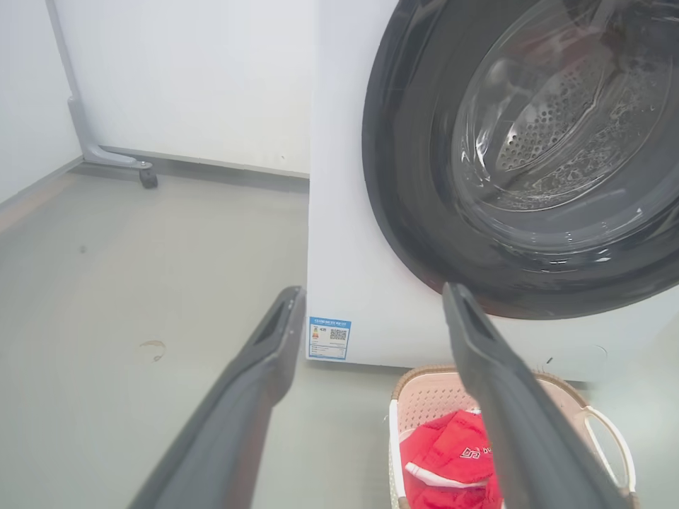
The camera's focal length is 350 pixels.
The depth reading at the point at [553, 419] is 6 cm.
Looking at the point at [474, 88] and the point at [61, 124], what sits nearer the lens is the point at [474, 88].
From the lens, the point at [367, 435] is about 56 cm away.
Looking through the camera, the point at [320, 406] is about 60 cm away.
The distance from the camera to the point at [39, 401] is 59 cm.
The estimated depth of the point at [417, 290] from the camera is 51 cm.
